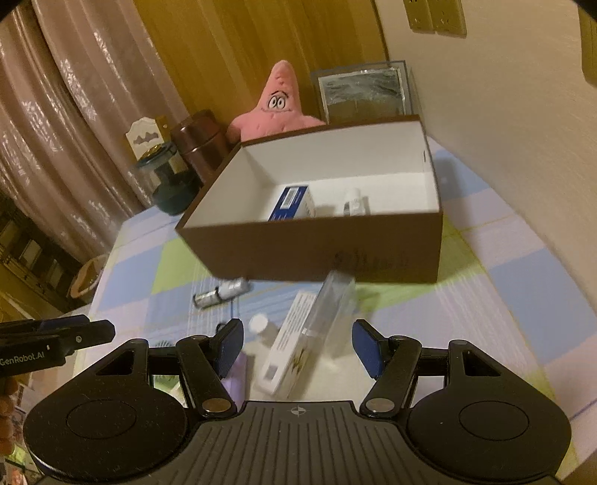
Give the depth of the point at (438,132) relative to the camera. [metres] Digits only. 0.493
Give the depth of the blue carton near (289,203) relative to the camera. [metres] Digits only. 0.402
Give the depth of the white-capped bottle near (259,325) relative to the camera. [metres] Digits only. 0.305
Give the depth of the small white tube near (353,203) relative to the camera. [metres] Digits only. 0.419
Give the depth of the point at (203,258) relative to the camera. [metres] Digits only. 0.402
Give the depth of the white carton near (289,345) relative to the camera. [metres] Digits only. 0.285
